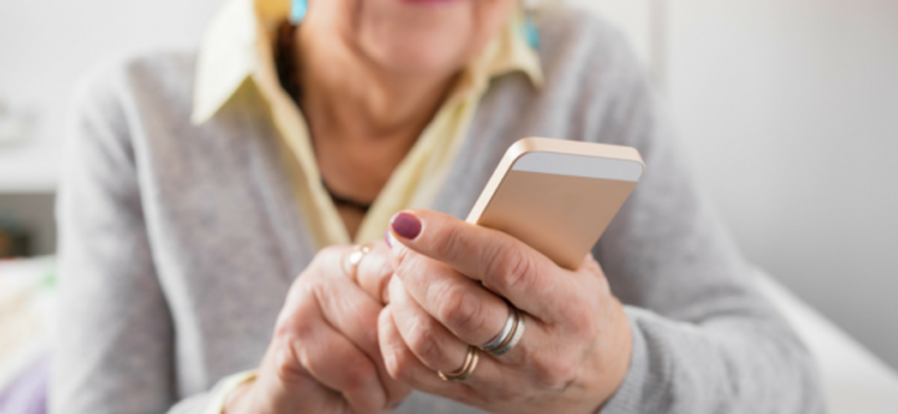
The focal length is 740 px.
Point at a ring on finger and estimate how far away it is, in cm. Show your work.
Pixel: (506, 333)
Opposite edges: (494, 353), (520, 313)
Size in the image = √((520 − 494)² + (353 − 313)²) = 48 px
Real size ≈ 2.3 cm
Distance = focal length × real size ÷ size in the image = 740 × 2.3 ÷ 48 = 35.5 cm
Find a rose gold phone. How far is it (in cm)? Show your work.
Pixel: (558, 194)
Opposite edges: (467, 217), (642, 171)
Size in the image = √((642 − 467)² + (217 − 171)²) = 181 px
Real size ≈ 7.7 cm
Distance = focal length × real size ÷ size in the image = 740 × 7.7 ÷ 181 = 31.5 cm
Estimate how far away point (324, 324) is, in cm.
42.6
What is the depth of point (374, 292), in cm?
40.6
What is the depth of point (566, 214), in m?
0.331
